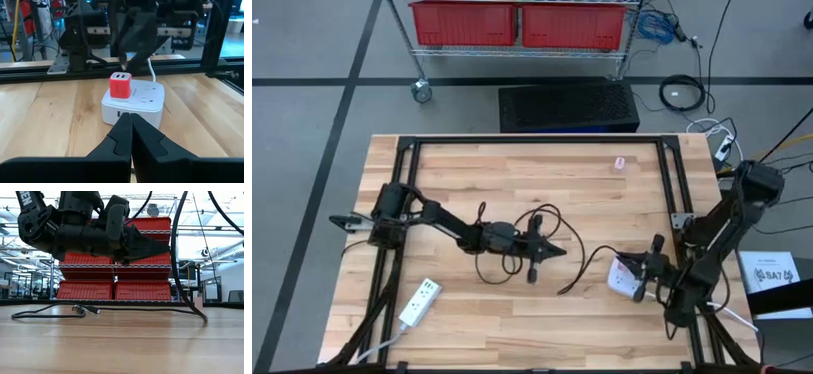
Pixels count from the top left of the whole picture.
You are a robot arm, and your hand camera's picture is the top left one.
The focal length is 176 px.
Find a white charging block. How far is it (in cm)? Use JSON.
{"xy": [133, 103], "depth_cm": 27.4}
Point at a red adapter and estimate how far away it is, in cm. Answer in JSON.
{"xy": [120, 85], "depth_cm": 27.3}
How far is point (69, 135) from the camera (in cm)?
27.7
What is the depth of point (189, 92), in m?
0.392
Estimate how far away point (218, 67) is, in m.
0.478
